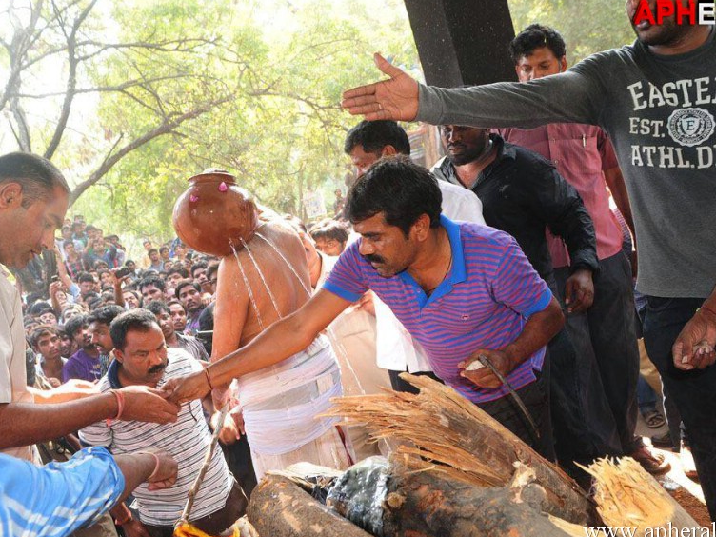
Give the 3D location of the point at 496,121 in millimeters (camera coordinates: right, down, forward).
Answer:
(601, -638, 2958)

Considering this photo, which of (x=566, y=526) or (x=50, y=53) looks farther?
(x=50, y=53)

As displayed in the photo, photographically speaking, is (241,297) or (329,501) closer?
(329,501)

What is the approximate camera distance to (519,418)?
2892mm

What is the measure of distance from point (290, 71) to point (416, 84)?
12.6 metres

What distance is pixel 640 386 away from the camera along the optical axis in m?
5.42

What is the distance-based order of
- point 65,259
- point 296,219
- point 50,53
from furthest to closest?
point 65,259 → point 50,53 → point 296,219

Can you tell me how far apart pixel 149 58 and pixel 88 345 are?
9033 millimetres

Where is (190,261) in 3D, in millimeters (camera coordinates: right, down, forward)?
(-3425, -145, 13905)

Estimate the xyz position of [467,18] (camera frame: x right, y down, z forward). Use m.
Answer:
(0.69, -1.59, 4.35)

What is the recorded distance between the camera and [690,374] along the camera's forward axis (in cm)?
292

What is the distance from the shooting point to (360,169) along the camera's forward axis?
3.76 m

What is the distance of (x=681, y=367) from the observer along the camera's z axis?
2.53 metres

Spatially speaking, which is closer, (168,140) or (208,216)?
(208,216)

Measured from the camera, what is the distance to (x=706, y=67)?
281cm

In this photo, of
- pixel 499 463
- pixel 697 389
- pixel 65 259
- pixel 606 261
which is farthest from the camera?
pixel 65 259

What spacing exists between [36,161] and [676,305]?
112 inches

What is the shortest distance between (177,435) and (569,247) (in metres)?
2.46

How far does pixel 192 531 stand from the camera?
7.17 feet

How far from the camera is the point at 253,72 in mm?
13828

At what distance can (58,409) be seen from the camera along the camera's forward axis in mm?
2667

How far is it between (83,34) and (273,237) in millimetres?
12194

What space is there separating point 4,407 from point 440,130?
2.71m
